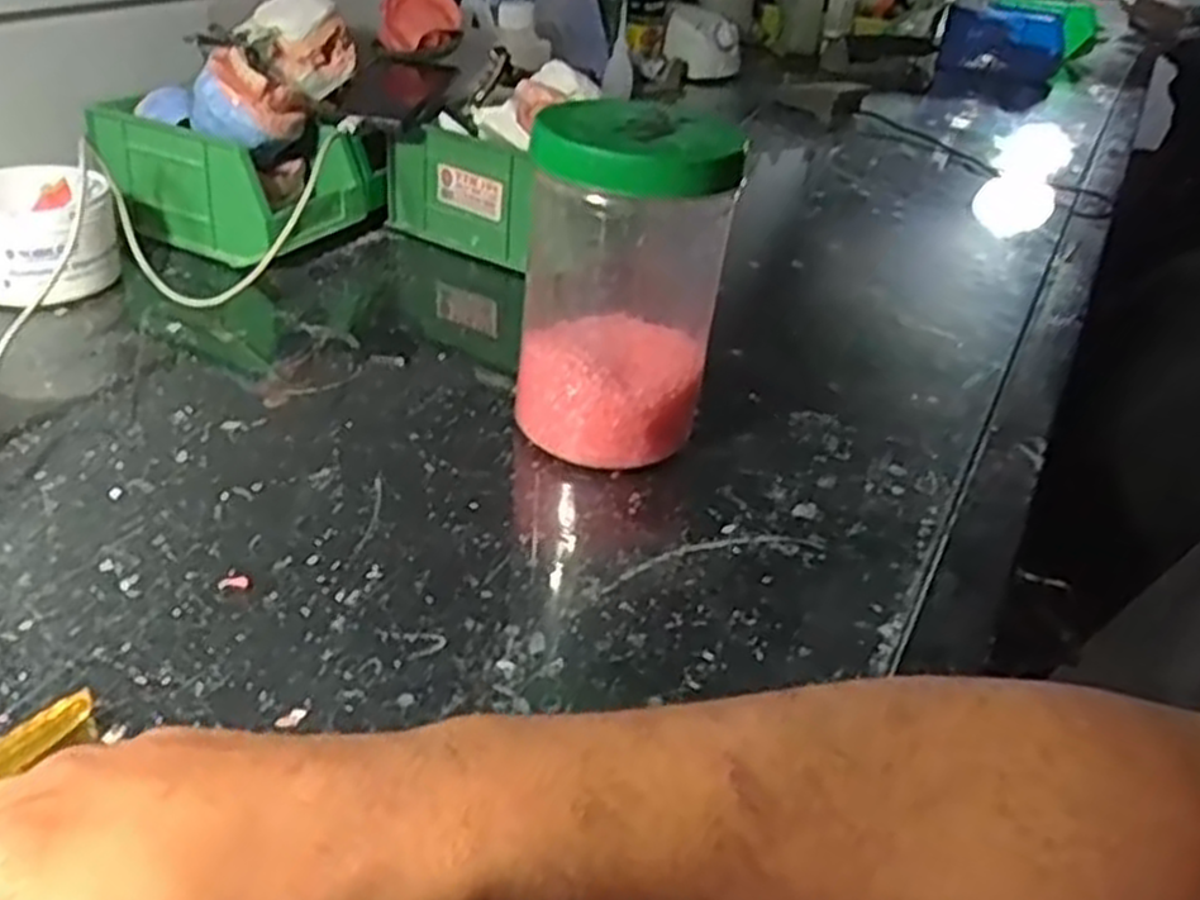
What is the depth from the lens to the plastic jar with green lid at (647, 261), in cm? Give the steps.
Edges: (644, 101), (595, 470)
Physical span across the view ≈ 18.0 cm
Span in pixels = √((644 − 595)² + (470 − 101)²) = 372 px
Focal length ≈ 990 px
Distance from the camera = focal length × physical span ÷ span in pixels = 990 × 18.0 ÷ 372 = 47.9 cm
